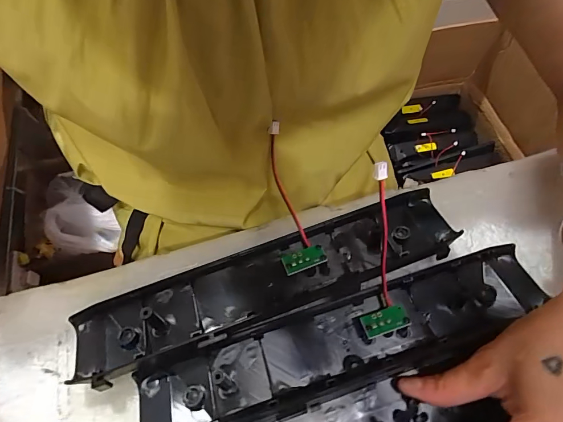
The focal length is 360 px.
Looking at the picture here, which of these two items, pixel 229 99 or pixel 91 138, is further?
pixel 91 138

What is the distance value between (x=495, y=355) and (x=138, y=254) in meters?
0.329

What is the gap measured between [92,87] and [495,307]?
278 mm

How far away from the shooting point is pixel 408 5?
0.196m

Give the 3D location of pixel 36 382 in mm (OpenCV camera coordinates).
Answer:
(-165, 116, 248)

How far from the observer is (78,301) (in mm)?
272

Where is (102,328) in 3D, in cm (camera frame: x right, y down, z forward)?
(-12.5, 8.2, 25.4)

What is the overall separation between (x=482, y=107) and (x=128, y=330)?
1.111 m

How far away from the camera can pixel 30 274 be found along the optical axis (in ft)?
3.248

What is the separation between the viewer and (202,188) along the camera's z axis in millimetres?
304

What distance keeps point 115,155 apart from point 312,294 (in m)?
0.199

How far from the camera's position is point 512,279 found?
0.822ft

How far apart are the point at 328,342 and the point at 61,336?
19.0 cm

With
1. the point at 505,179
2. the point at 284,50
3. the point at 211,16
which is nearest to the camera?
the point at 211,16

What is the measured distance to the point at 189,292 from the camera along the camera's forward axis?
0.265m

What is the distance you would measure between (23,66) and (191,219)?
168 mm

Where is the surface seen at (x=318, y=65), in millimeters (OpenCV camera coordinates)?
(21, -83, 200)

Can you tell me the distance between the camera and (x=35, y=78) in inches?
7.13

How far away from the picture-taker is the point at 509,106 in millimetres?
911

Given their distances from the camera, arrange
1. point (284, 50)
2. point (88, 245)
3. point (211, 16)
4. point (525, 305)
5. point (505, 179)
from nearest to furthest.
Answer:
point (211, 16), point (284, 50), point (525, 305), point (505, 179), point (88, 245)

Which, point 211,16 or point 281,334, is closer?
point 211,16

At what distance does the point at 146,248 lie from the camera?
1.228 ft

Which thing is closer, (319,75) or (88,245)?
(319,75)
